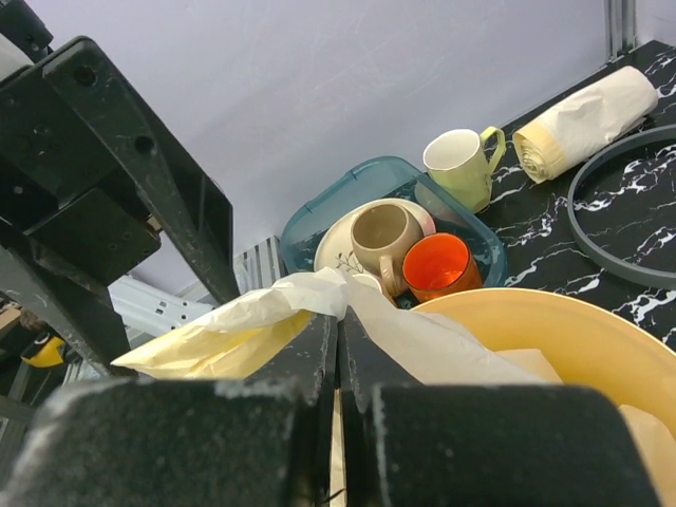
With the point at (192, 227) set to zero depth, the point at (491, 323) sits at 0.103m.
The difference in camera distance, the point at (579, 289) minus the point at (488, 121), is -0.291m.
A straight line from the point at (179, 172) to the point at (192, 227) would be 0.040m long.
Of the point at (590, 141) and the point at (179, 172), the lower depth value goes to the point at (179, 172).
